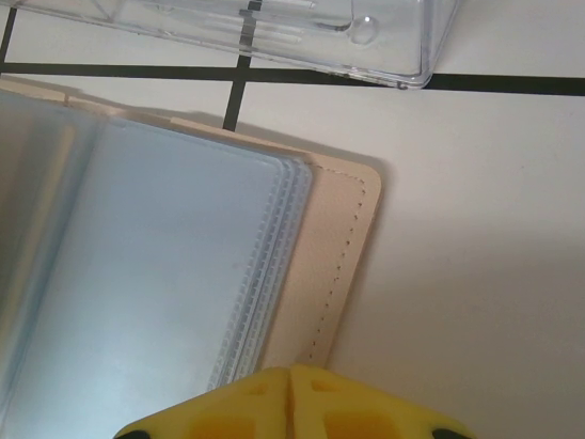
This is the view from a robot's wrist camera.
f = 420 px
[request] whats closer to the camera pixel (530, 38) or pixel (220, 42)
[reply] pixel (530, 38)
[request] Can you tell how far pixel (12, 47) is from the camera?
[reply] 0.148 m
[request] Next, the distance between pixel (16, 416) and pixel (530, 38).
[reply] 0.160 m
